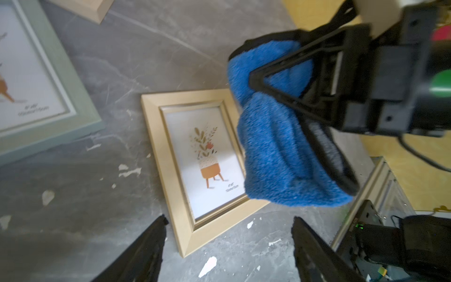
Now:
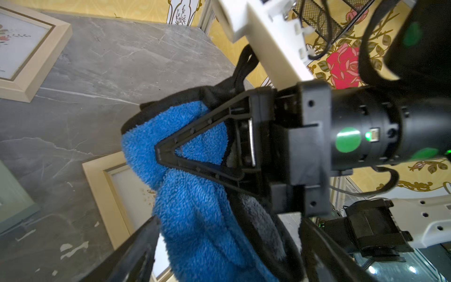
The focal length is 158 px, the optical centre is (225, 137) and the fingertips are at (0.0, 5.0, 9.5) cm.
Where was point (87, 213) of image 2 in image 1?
[141, 143]
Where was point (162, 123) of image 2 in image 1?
[261, 52]
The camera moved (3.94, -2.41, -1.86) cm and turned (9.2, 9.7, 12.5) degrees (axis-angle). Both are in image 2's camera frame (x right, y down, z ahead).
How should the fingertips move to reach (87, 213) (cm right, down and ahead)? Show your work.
Same point in image 1: (141, 143)
Lens distortion: small
With the camera's turn undone = (141, 143) rotated by (-9.2, -9.7, -12.5) degrees = (107, 195)
Parallax in x = 107 - 87 = 20 px
Pixels from centre = 107 - 225 = -118 px
Depth = (focal length * move right - pixels from centre * move ahead) / parallax = (158 * 3.94 - (-118) * (-1.86)) / 20 = (622.52 - 219.48) / 20 = 403.04 / 20 = 20.2 cm
Right of the camera ~ -17.8 cm
Down from the camera ~ 9.2 cm
Offset = (right, down, depth) - fingertips = (-17.8, 9.2, 20.2) - (0.0, 5.0, 9.5) = (-17.8, 4.2, 10.7) cm
Between the fingers? no
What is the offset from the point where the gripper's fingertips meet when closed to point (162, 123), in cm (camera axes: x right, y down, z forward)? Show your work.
Same point in image 1: (261, 52)
Lens distortion: small
With the camera's turn undone = (261, 52) rotated by (-9.2, -9.7, -12.5) degrees = (217, 81)
Parallax in x = 217 - 162 = 55 px
Pixels from centre = 217 - 225 = -8 px
Depth = (focal length * move right - pixels from centre * move ahead) / parallax = (158 * 3.94 - (-8) * (-1.86)) / 55 = (622.52 - 14.88) / 55 = 607.64 / 55 = 11.0 cm
Right of the camera = (x - centre x) * depth / focal length = (162 - 225) * 11.0 / 158 = -4.4 cm
Down from the camera = (y - centre y) * depth / focal length = (123 - 137) * 11.0 / 158 = -1.0 cm
Offset = (right, down, depth) - fingertips = (-4.4, -1.0, 11.0) - (0.0, 5.0, 9.5) = (-4.4, -6.0, 1.5) cm
Between the fingers? no
